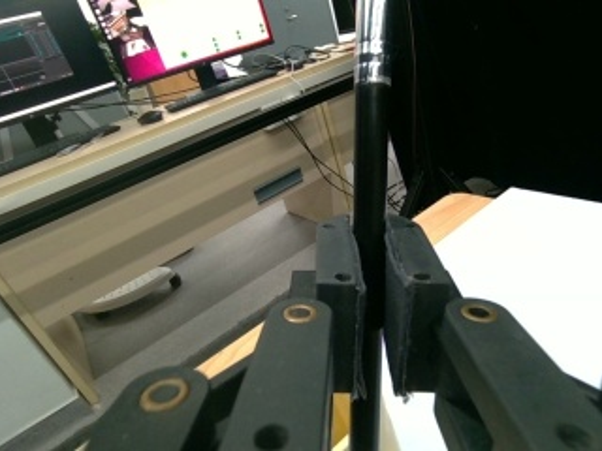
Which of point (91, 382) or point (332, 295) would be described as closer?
point (332, 295)

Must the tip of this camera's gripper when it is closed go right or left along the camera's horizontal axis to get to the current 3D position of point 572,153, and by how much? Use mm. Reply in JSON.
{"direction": "right", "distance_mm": 856}

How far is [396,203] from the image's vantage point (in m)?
1.91

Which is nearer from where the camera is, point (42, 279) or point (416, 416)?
point (416, 416)

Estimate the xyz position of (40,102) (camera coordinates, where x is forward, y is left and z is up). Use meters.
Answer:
(1.452, 0.896, 0.426)

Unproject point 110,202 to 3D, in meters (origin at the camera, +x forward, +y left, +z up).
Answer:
(1.278, 0.580, 0.072)

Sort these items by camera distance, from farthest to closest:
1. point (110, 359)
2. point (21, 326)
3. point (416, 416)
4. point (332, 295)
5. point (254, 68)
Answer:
point (254, 68)
point (110, 359)
point (21, 326)
point (416, 416)
point (332, 295)

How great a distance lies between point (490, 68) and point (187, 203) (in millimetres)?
1125

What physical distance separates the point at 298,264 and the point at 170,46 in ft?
3.29

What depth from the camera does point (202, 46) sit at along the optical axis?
5.272 feet

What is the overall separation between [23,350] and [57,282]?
0.21 metres

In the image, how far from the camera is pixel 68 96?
148.9cm

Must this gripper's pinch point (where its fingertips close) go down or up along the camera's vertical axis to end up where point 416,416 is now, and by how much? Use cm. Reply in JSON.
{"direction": "down", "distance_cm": 13.8}

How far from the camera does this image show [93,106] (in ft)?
5.22

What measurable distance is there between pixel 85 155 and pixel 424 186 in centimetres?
112.5

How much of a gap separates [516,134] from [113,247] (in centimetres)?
140.1

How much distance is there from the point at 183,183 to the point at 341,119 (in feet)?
2.22

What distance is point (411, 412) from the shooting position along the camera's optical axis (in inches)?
12.21

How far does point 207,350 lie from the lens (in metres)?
1.47

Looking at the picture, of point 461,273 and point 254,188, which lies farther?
point 254,188

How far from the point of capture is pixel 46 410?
1314 mm

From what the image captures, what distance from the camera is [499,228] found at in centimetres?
48.0

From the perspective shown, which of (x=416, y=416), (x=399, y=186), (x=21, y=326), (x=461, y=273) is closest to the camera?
(x=416, y=416)

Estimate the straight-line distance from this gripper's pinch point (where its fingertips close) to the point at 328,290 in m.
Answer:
0.04

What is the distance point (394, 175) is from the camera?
2028 mm

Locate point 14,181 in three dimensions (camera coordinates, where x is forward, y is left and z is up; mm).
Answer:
(1155, 782, 121)

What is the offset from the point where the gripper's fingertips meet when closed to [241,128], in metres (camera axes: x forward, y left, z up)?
(0.974, 0.170, 0.263)
